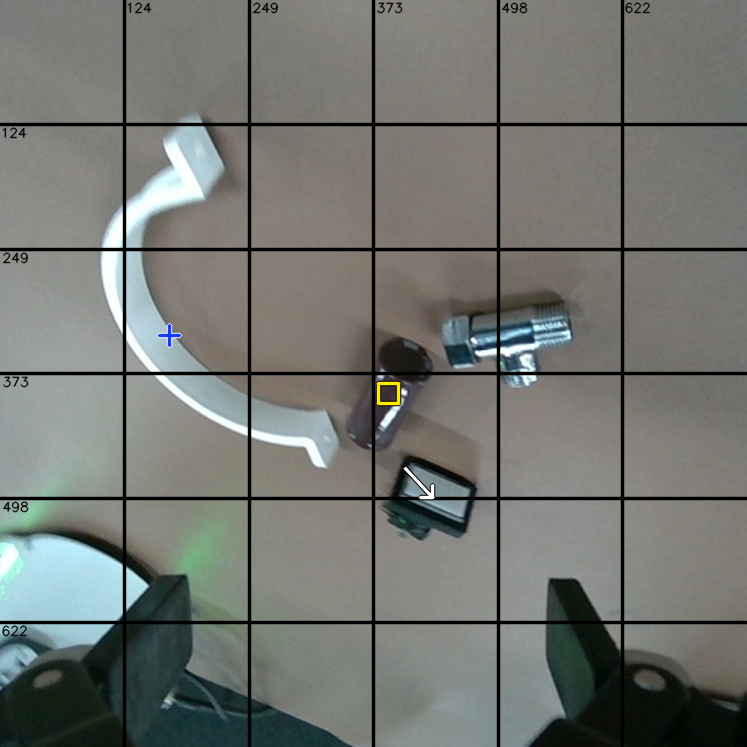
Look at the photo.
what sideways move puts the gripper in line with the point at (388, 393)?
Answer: Right by 1 mm
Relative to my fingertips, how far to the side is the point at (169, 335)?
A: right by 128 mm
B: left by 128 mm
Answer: B
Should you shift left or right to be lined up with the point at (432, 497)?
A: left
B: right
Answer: B
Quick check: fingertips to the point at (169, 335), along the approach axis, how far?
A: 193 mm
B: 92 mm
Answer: A
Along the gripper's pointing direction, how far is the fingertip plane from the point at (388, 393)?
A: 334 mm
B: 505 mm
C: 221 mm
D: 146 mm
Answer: D
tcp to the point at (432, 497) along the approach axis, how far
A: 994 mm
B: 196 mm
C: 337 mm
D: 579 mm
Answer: B
